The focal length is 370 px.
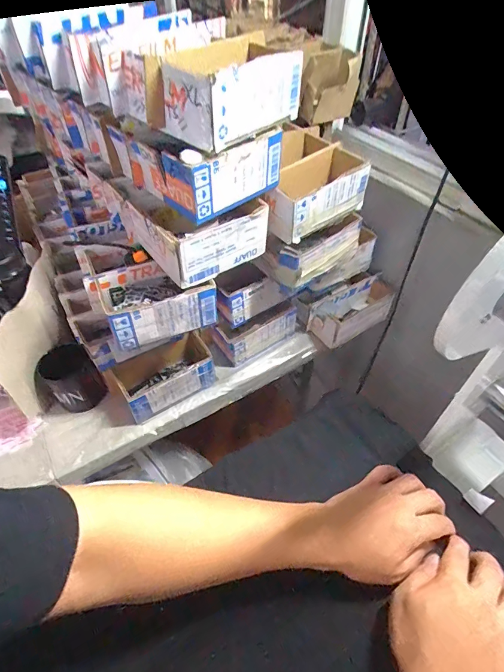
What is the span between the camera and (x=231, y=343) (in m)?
0.666

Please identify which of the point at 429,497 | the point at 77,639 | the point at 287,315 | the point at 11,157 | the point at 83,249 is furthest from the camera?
the point at 11,157

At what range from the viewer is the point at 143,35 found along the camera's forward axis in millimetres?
551

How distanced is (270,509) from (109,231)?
0.517 meters

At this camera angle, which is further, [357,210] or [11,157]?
[11,157]

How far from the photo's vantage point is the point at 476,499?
1.390ft

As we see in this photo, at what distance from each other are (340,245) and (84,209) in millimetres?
449

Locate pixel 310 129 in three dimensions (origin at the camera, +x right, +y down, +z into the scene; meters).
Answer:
(0.103, -0.362, 0.652)

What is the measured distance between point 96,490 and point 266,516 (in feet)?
0.496

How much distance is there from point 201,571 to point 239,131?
1.457 ft

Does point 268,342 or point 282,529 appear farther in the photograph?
point 268,342

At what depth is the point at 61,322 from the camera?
601 millimetres

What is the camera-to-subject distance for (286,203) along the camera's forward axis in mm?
557

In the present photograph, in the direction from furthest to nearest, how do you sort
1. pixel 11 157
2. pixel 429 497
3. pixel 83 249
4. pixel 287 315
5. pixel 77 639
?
pixel 11 157 > pixel 287 315 > pixel 83 249 > pixel 429 497 > pixel 77 639

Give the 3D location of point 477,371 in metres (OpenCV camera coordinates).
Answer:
(0.236, 0.037, 0.389)

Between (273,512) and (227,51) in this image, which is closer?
(273,512)

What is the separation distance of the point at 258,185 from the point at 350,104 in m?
0.315

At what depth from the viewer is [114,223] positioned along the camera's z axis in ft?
2.012

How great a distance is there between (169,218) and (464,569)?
21.45 inches

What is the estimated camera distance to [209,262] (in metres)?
0.513

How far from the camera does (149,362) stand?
67.5cm

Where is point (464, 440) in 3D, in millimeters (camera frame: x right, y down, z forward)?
(335, 164, 586)

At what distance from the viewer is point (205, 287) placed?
524 mm
